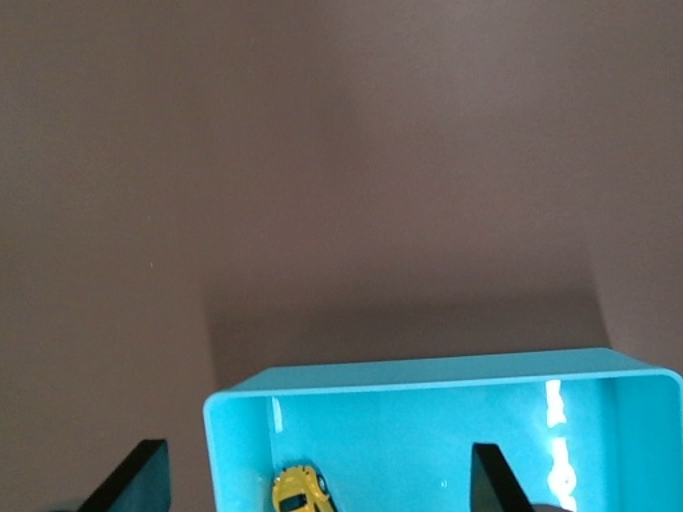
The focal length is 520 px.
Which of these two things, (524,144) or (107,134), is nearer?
(524,144)

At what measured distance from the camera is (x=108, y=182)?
479 millimetres

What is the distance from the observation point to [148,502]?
0.14 m

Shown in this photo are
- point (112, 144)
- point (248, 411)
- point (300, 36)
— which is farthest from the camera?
point (112, 144)

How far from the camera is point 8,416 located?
51.1 centimetres

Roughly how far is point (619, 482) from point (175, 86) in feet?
1.62

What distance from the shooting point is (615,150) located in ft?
1.33

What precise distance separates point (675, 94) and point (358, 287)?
0.30 meters

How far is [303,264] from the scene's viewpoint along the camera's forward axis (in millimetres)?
453

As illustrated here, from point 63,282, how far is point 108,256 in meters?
0.05

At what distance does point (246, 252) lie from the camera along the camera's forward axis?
46.1 cm

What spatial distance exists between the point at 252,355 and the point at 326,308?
0.264 feet

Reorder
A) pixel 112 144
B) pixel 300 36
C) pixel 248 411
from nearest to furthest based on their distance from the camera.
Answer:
pixel 248 411 → pixel 300 36 → pixel 112 144

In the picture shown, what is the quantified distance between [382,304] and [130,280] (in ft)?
0.77

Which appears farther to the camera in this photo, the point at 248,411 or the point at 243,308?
the point at 243,308

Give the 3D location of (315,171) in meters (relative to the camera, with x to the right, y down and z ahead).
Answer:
(-0.022, -0.072, 0.447)

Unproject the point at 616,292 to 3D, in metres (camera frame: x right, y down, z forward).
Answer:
(0.225, 0.030, 0.411)

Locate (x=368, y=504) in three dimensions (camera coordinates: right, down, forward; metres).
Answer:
(0.025, 0.223, 0.455)

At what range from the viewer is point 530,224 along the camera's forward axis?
16.52 inches

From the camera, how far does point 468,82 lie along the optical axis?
1.383 feet

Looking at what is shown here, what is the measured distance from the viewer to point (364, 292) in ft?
1.46

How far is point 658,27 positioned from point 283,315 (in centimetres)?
38.3

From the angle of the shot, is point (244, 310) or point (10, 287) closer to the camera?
point (244, 310)
